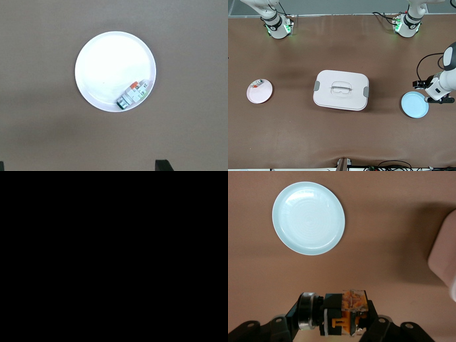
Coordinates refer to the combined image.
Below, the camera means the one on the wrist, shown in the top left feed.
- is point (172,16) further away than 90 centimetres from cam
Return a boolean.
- false
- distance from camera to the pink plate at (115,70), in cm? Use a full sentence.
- The distance from the camera to the pink plate at (115,70) comes out to 59.4 centimetres.
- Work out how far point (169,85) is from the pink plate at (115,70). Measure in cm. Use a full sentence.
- The distance from point (169,85) to the pink plate at (115,70) is 13.2 centimetres.
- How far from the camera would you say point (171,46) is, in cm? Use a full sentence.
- Seen from the camera, point (171,46) lies at a depth of 59.5 centimetres.
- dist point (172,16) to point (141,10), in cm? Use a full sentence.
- Taking depth into account, point (172,16) and point (141,10) are 7.4 centimetres apart.
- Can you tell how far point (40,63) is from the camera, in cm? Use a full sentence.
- Seen from the camera, point (40,63) lies at a depth of 58.4 centimetres.
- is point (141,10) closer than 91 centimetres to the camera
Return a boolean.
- true
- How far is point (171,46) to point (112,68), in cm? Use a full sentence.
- Between point (171,46) and point (112,68), the distance is 14.6 centimetres.
